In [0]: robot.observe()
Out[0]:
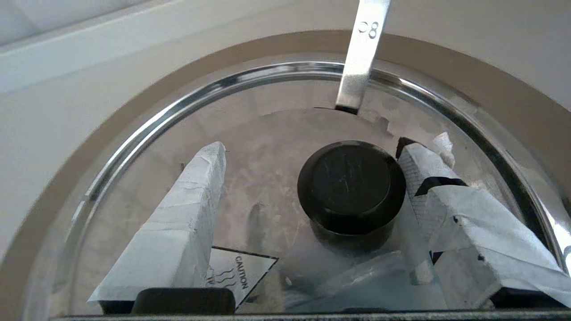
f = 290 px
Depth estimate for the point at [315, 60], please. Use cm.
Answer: Around 19.1cm.
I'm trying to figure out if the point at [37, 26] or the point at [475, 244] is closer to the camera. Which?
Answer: The point at [475, 244].
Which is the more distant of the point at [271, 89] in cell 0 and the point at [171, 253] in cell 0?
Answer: The point at [271, 89] in cell 0.
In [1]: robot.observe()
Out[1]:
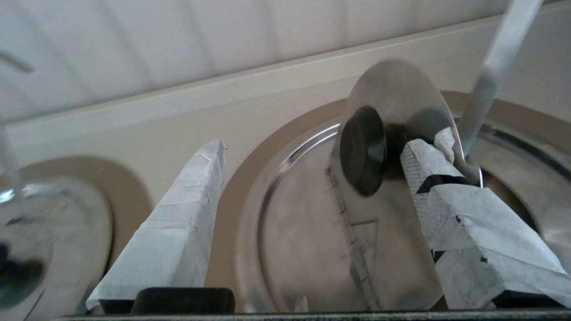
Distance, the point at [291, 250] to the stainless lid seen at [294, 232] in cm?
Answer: Around 1.4cm.
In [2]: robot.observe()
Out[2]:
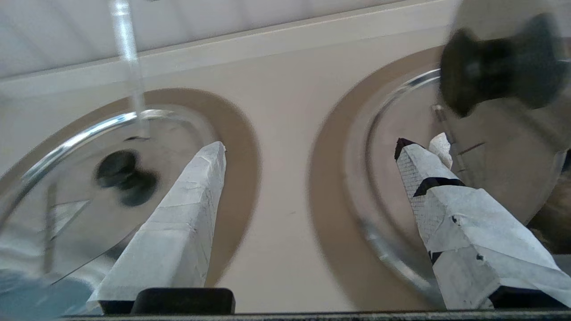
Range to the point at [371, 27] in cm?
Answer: Around 32.9cm.
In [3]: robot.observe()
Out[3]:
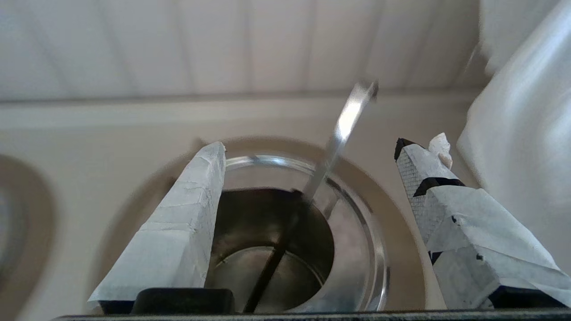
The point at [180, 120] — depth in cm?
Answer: Around 40.8cm.
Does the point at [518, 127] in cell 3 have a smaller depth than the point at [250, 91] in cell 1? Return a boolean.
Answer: True
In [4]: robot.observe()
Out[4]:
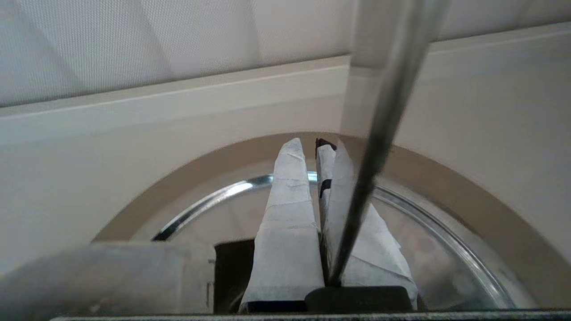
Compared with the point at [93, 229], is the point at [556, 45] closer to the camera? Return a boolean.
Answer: False
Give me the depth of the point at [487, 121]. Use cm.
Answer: Around 23.5cm.
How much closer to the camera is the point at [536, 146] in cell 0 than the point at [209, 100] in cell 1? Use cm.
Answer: 19.1cm.
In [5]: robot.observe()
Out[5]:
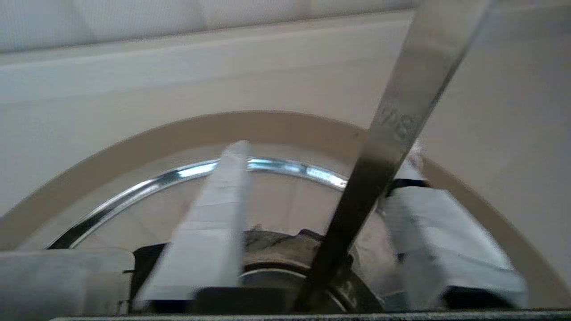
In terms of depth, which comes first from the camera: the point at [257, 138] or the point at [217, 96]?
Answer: The point at [257, 138].
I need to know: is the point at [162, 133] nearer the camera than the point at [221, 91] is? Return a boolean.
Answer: True
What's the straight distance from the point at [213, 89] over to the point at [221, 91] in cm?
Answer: Around 0.6cm.
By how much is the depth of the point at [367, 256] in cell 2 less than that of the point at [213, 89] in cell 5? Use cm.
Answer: 2.9cm.
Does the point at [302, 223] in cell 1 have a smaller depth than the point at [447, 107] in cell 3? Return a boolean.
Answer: True
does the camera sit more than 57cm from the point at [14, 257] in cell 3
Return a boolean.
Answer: False
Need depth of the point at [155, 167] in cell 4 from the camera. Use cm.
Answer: Around 22.8cm.
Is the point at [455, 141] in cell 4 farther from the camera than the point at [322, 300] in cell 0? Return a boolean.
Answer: True
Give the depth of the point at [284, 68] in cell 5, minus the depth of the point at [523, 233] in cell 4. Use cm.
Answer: 5.1cm.
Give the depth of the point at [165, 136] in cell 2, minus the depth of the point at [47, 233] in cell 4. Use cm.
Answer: 12.0cm.
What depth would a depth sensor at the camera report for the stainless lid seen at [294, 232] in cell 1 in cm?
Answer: Around 20.5cm.
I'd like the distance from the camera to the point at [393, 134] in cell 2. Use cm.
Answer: Around 24.5cm.
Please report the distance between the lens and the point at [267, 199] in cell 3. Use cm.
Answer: Around 32.3cm.
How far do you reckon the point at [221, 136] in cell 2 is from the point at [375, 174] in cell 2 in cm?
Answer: Around 15.7cm.
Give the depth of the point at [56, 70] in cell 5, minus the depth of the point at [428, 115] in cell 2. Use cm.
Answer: -5.6cm.
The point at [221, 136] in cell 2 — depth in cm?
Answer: Around 29.2cm.
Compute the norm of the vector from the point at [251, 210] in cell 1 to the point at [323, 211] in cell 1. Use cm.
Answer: Around 5.4cm.
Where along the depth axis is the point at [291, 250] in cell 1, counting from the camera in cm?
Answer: Around 19.6cm.
